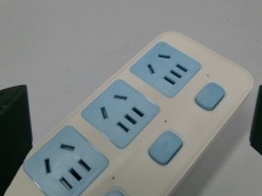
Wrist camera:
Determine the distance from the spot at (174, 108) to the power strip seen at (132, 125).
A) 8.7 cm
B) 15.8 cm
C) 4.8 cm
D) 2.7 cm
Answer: D
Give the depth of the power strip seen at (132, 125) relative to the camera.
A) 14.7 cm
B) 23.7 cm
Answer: A
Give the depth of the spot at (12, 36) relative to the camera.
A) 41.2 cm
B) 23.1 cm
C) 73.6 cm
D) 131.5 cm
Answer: B
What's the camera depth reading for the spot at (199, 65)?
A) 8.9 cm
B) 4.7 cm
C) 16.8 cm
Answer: C
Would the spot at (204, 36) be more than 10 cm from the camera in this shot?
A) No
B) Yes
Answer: B
